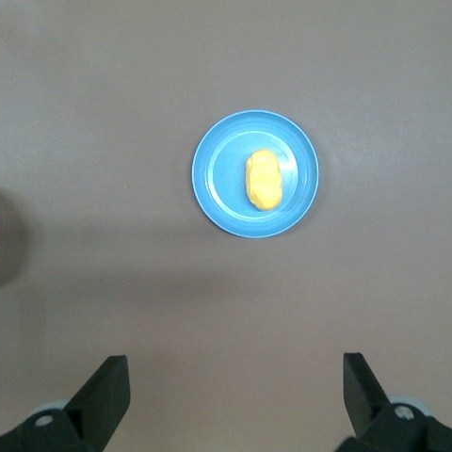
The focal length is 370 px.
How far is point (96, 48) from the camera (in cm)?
56.5
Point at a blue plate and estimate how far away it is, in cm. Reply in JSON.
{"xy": [244, 132], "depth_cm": 57.2}
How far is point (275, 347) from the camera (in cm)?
62.1
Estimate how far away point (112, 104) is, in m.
0.575
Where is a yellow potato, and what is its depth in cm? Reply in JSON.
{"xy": [263, 171], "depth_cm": 53.5}
